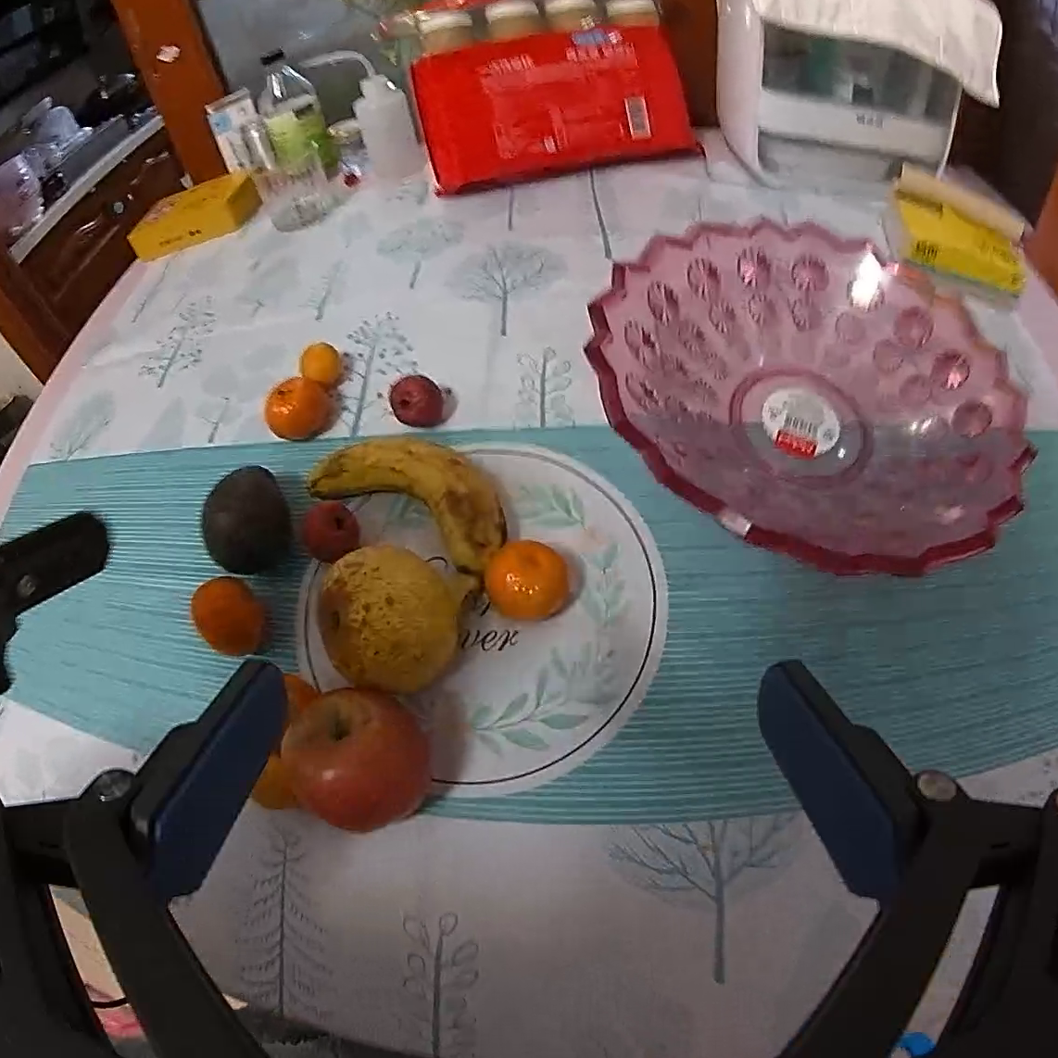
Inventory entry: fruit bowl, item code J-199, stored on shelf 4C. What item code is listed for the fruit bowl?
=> The fruit bowl's item code is J-199.
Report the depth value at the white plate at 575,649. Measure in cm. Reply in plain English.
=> By my estimate, the white plate at 575,649 is 27.7 cm from the camera.
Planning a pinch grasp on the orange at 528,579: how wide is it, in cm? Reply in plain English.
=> From the image, the width of the orange at 528,579 is estimated at 4.6 cm.
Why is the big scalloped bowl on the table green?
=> The scalloped bowl is actually pink, not green.
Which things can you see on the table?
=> Assorted fruit, a bowl, bottles, jars and packages.
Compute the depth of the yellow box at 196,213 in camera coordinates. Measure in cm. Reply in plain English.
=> From the lens, the yellow box at 196,213 is about 56.2 cm away.
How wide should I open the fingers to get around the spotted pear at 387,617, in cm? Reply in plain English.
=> Width-wise, the spotted pear at 387,617 comes in at 7.0 cm.
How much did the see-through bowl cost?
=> I can't tell what the bowl cost from the photo.
